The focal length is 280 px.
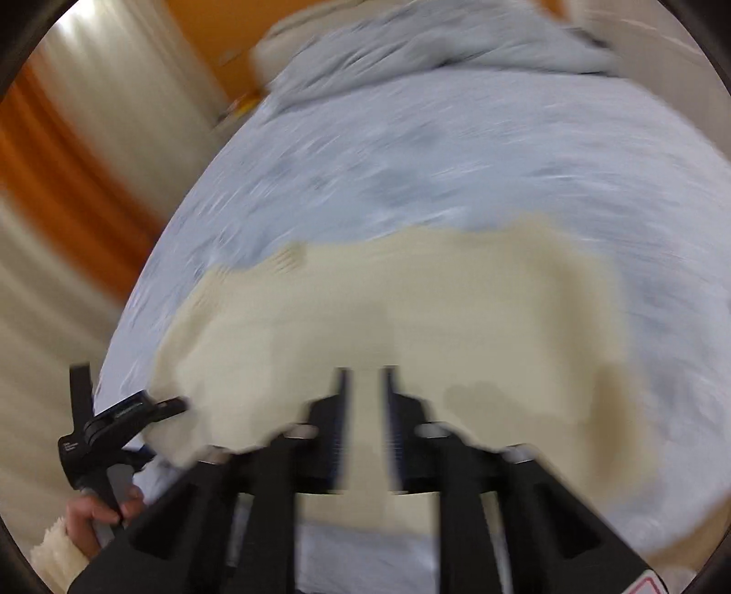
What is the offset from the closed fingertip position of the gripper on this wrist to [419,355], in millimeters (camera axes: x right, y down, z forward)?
(43, 3, 101)

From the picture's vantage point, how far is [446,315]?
24.1cm

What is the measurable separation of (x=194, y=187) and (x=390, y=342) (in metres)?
0.862

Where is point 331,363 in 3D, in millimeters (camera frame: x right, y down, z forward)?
(-32, 50, 250)

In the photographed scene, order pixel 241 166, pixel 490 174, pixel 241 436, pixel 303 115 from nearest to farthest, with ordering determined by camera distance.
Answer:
pixel 241 436 < pixel 490 174 < pixel 241 166 < pixel 303 115

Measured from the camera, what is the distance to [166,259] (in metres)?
0.523

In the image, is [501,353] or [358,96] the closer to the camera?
[501,353]

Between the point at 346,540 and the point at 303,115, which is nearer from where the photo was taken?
the point at 346,540

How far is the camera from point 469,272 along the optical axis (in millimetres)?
254

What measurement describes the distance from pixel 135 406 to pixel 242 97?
201.1cm

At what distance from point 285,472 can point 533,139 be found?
0.523m

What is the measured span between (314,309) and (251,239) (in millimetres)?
219

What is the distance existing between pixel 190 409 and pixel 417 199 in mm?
384

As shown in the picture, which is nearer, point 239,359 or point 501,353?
point 501,353

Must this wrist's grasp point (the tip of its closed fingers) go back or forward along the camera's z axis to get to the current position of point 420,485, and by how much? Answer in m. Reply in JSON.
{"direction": "back", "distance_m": 0.059}

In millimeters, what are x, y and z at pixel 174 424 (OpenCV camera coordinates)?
(-232, 140, 262)

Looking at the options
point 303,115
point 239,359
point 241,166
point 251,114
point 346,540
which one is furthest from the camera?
point 251,114

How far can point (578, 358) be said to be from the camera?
0.566 ft

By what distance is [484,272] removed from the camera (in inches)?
9.79

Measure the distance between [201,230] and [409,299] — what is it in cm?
50.2

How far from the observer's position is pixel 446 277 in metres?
0.261

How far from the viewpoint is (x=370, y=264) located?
11.68 inches

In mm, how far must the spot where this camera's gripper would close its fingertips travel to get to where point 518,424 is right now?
128

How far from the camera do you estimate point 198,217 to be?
57.0cm

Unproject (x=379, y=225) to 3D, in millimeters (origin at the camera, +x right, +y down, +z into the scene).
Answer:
(16, -102, 342)

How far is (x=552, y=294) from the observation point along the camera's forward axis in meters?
0.208

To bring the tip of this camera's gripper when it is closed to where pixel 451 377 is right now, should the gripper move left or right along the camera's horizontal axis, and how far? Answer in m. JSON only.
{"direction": "right", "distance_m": 0.065}
